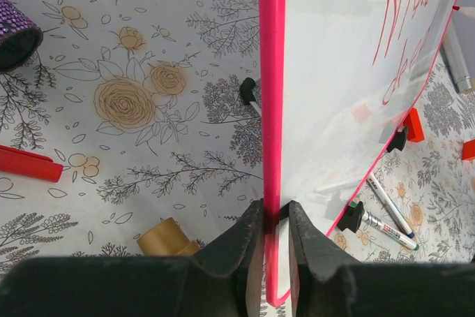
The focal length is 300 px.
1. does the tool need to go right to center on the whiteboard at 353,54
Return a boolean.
true
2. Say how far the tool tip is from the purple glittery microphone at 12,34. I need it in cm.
16.2 centimetres, roughly.
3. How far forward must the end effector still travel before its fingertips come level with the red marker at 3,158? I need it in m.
Around 0.024 metres forward.
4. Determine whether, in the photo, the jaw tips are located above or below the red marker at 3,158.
In the photo, the jaw tips are below the red marker at 3,158.
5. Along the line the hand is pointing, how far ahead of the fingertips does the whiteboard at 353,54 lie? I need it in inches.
Roughly 1.9 inches.
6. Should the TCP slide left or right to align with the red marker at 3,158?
My answer: left.
